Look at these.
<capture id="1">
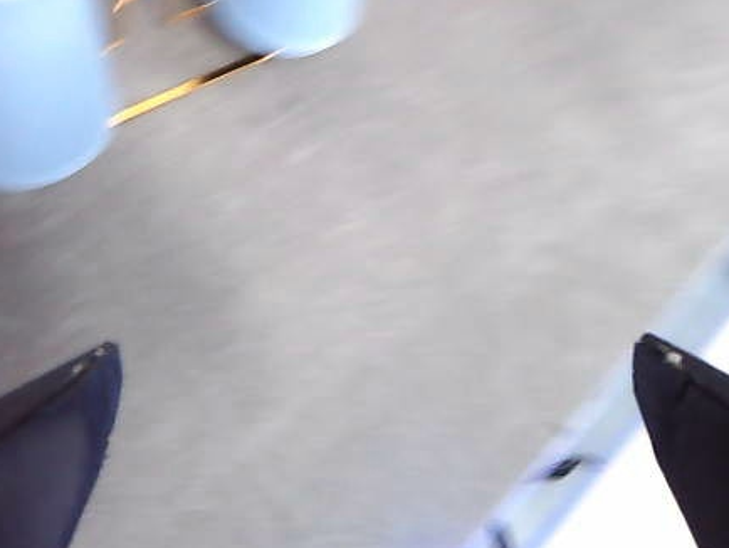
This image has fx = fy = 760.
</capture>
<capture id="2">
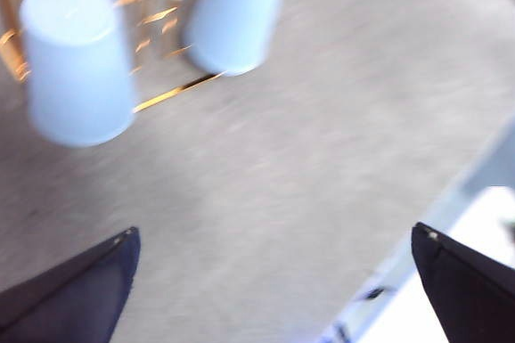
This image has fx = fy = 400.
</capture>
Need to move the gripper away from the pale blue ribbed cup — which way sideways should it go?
right
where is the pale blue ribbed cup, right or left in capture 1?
left
